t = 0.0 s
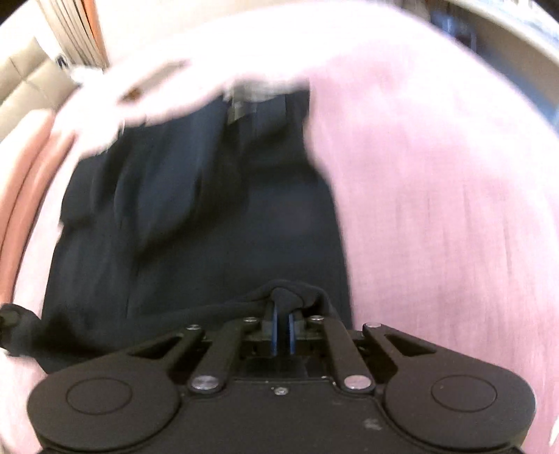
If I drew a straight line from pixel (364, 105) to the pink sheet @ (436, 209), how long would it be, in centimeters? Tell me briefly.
Estimated: 23 centimeters.

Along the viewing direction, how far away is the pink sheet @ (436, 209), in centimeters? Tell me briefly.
It's 27 centimeters away.

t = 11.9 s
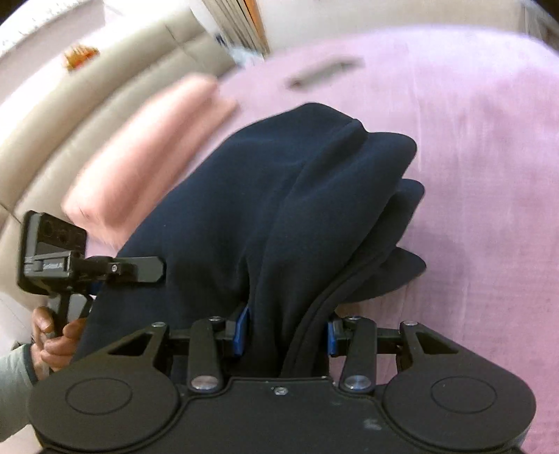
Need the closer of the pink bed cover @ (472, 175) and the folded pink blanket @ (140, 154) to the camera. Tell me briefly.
Looks like the pink bed cover.

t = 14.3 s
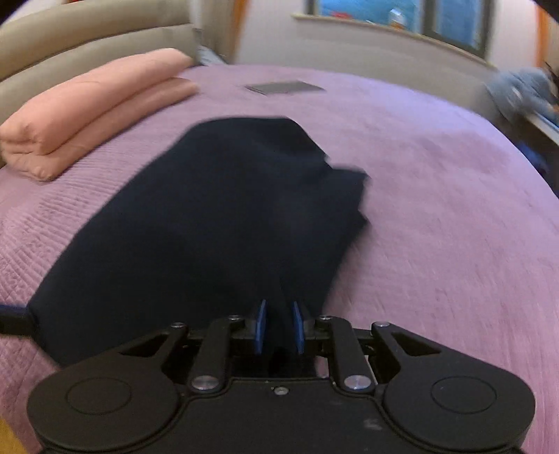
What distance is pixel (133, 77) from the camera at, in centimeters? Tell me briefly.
I'd estimate 48 centimeters.

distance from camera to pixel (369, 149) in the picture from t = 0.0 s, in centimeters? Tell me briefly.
I'd estimate 34 centimeters.

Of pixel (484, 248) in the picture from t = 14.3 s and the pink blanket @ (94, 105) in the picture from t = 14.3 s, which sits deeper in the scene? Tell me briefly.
the pink blanket @ (94, 105) in the picture from t = 14.3 s

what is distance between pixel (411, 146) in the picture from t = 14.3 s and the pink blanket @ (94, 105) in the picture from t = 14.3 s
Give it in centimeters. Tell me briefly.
Estimated: 75 centimeters.

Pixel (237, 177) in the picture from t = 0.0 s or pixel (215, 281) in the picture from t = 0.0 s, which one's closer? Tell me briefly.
The nearer one is pixel (215, 281) in the picture from t = 0.0 s.

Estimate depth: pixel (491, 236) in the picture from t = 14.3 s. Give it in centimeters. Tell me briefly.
32 centimeters.

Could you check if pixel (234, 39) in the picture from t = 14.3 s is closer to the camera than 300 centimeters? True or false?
true

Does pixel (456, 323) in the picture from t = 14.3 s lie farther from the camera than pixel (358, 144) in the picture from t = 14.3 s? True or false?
false

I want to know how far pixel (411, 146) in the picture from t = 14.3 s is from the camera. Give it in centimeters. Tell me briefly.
54 centimeters, roughly.

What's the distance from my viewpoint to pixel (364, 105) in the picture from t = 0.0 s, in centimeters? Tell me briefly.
38 centimeters or so.

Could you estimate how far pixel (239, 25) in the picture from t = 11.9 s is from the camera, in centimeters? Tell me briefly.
150 centimeters.

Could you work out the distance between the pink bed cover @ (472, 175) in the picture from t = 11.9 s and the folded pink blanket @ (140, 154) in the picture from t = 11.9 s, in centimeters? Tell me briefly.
About 64 centimeters apart.

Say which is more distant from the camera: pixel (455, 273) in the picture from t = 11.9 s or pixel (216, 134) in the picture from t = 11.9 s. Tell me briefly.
That would be pixel (216, 134) in the picture from t = 11.9 s.

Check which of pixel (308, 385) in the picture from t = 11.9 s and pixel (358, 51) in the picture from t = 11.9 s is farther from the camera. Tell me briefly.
It's pixel (358, 51) in the picture from t = 11.9 s.

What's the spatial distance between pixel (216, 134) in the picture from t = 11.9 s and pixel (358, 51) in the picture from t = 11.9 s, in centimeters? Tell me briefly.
Looks like 66 centimeters.

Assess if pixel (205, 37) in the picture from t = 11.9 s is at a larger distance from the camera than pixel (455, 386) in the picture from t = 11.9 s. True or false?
true

